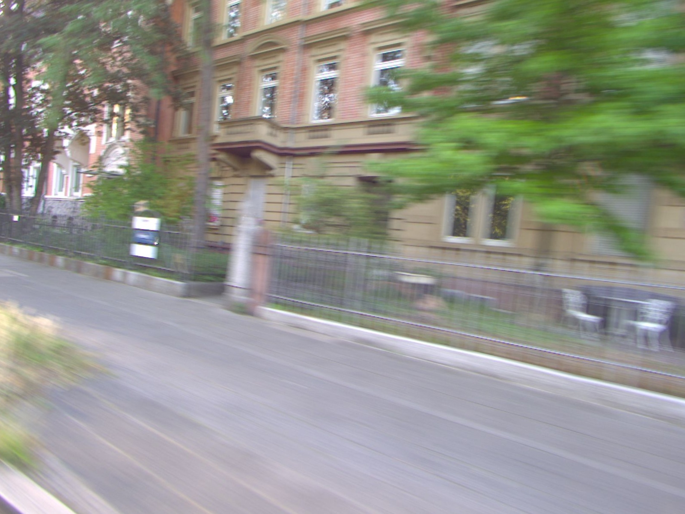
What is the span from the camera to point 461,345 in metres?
5.37

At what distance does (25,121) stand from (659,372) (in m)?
15.7

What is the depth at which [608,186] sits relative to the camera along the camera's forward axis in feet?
18.6

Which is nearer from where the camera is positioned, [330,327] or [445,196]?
[330,327]

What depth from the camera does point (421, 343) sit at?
544 cm

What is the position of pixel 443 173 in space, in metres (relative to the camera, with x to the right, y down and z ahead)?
(1.31, -1.05, 5.57)

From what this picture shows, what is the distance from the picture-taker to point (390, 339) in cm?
566

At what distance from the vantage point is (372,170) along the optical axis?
698 centimetres

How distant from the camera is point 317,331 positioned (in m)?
6.32

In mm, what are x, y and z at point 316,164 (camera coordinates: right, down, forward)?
(-483, -1606, 7650)

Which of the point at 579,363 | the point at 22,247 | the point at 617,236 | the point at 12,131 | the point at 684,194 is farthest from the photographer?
the point at 12,131

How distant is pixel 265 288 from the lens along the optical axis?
707 centimetres

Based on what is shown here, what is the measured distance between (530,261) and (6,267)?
1293cm

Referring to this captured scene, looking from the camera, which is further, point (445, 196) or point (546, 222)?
point (445, 196)

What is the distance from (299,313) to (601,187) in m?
4.58

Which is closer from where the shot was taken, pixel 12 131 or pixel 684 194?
pixel 684 194

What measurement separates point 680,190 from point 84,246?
1298 cm

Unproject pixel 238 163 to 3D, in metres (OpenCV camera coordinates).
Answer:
(-3.82, -3.28, 15.50)

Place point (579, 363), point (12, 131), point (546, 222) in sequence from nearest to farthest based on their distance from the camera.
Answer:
1. point (579, 363)
2. point (546, 222)
3. point (12, 131)

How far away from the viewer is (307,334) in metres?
6.24

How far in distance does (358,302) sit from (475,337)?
1.96m

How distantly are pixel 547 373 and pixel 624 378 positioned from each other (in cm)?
72

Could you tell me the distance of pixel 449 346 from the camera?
5380mm
